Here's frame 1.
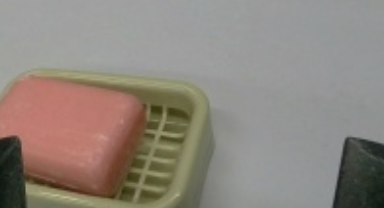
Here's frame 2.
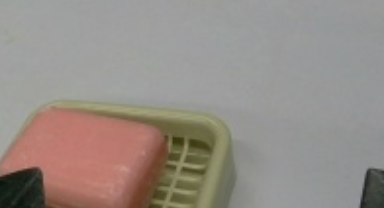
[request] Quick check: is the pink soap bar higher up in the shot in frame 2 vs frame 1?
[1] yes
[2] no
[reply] [2]
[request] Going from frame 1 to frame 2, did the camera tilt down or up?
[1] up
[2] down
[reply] [1]
